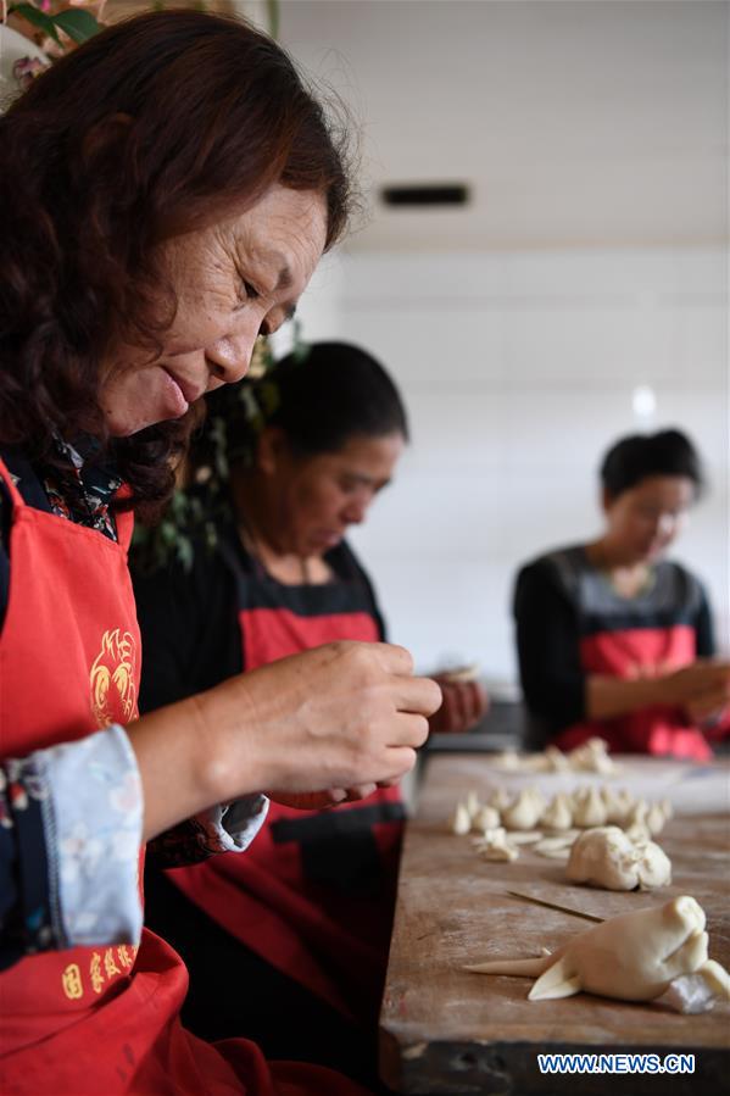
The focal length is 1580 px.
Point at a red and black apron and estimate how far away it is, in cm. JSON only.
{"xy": [310, 854], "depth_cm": 170.7}
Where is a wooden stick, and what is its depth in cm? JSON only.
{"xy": [556, 906], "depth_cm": 127.5}
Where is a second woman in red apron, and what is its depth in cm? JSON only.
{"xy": [252, 626], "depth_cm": 177.2}
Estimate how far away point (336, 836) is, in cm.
173.6
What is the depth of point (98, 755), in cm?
97.5
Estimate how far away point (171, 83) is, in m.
1.07
